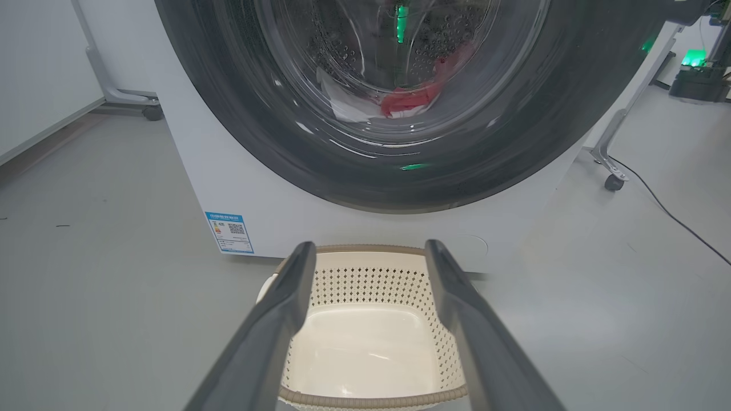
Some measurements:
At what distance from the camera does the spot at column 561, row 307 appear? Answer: 61.0 cm, roughly.
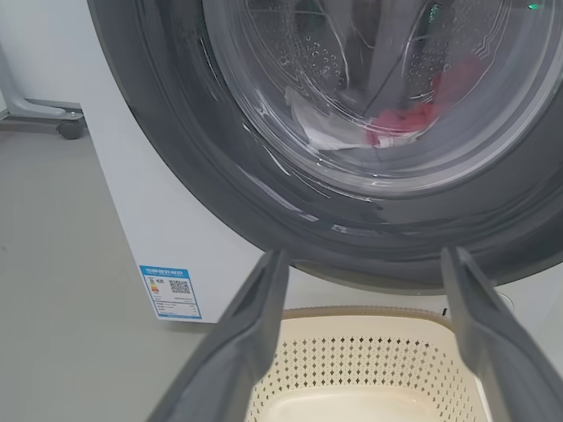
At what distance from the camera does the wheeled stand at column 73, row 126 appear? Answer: 99.4 cm, roughly.
